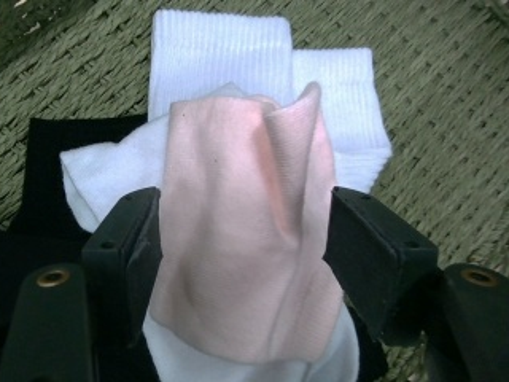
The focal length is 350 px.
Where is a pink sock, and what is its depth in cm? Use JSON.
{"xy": [244, 239], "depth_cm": 10.2}
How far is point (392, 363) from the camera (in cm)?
17.1
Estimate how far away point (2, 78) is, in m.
0.16
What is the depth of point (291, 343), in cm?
11.9
